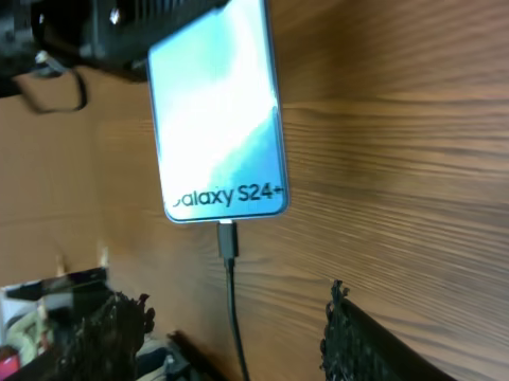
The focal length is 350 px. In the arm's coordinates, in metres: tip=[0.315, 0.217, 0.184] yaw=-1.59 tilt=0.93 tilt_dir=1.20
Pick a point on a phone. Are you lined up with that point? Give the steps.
Phone: pixel (215, 105)
Where the gripper would land, going straight down: (481, 217)
Error right in the picture ≈ -0.087 m
Error up in the picture ≈ 0.065 m
Picture right, in the arm's axes = (cos(yaw), sin(yaw)) = (cos(-1.59), sin(-1.59)) = (-0.019, -1.000)
Picture up, in the arm's axes = (-sin(yaw), cos(yaw)) = (1.000, -0.019)
Move = error right × picture right + error up × picture up = -0.087 × (-0.019, -1.000) + 0.065 × (1.000, -0.019) = (0.067, 0.086) m
New position = tip + move = (0.315, 0.217) + (0.067, 0.086) = (0.382, 0.303) m
Distance to move = √(0.067² + 0.086²) = 0.109 m
Lined up (within 0.02 m)? 0.109 ≥ 0.02, so no
